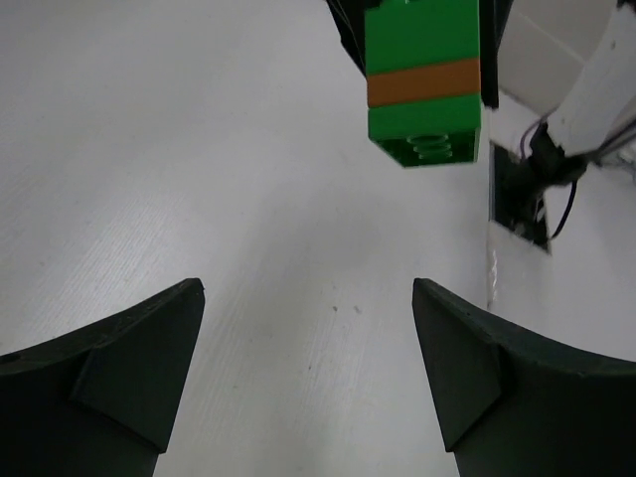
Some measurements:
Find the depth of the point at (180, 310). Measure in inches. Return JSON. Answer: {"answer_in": 5.0}
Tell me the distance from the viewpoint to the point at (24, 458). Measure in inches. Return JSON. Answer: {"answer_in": 2.6}
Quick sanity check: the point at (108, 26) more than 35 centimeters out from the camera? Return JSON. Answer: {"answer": true}
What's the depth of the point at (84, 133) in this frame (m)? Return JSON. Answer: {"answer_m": 0.381}
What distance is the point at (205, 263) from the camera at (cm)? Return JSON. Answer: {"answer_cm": 37.4}
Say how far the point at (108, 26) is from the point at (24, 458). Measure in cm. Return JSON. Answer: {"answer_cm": 52.8}
